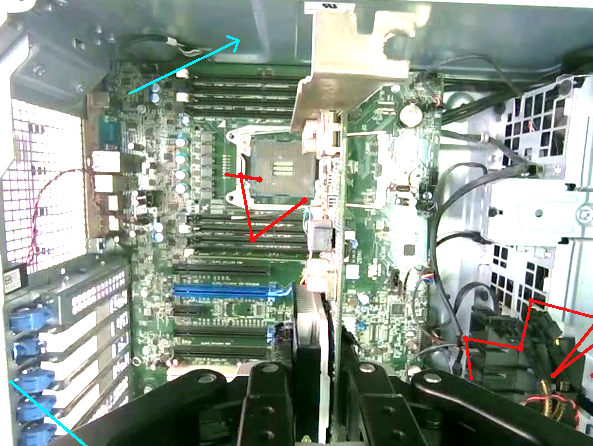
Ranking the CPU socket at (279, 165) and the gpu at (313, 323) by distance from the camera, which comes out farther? CPU socket
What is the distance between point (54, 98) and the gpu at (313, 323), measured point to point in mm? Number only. 250
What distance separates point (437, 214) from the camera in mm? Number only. 334
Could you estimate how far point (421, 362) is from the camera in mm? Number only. 363
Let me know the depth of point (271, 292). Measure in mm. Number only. 340
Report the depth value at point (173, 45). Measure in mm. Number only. 289
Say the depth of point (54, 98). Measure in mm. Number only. 259
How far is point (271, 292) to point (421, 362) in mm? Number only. 164
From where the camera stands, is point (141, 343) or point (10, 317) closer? point (10, 317)
